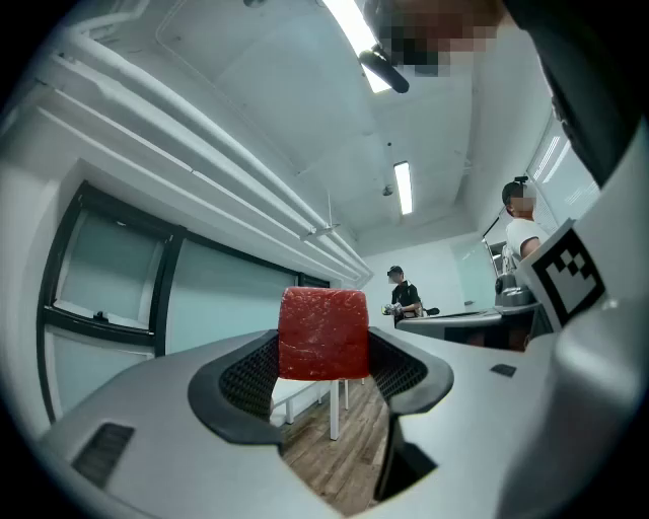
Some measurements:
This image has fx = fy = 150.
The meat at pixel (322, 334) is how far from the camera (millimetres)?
Approx. 103 mm

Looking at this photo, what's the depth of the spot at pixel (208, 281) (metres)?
Approx. 1.187 m

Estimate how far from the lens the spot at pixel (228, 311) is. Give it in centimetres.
Approx. 129.5 cm

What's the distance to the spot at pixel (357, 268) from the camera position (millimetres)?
Approx. 3001 mm

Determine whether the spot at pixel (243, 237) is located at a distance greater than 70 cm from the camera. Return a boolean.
True

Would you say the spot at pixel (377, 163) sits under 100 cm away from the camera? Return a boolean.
False

